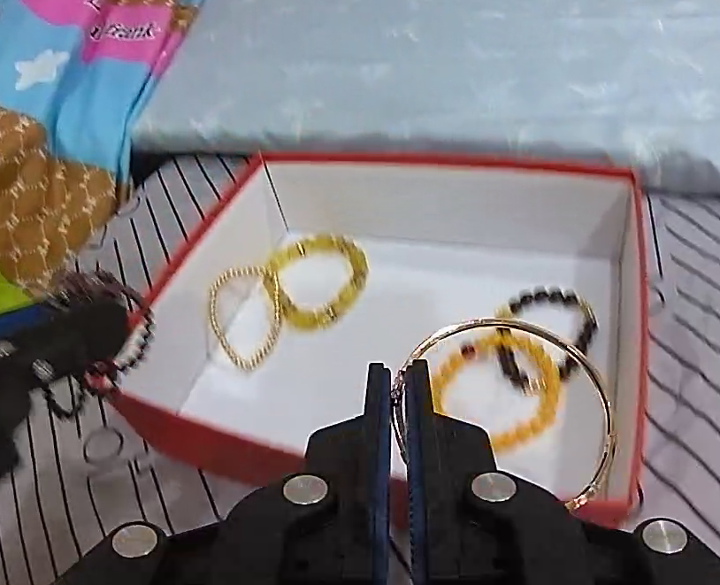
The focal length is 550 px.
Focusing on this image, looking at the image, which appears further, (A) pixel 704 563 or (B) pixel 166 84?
(B) pixel 166 84

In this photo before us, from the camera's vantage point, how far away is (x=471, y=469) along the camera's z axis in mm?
88

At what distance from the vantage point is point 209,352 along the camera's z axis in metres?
0.314

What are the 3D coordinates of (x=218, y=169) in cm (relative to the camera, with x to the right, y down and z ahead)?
(-12.4, -10.4, 45.5)

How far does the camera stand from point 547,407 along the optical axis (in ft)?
0.796

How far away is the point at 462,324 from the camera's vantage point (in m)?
0.287

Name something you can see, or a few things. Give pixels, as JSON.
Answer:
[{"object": "thin rose-gold bangle", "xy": [605, 403]}]

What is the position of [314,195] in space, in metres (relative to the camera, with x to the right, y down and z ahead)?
(-0.029, -0.062, 0.347)

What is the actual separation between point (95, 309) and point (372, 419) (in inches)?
3.90

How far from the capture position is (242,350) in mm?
313

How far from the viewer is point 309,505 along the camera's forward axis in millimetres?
77

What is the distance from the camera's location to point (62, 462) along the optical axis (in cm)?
27.8

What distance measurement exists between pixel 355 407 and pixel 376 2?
1.648ft

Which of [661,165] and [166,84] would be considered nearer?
[661,165]

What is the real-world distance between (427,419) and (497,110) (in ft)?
1.074

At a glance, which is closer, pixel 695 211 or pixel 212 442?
pixel 212 442

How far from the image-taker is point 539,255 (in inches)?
12.48
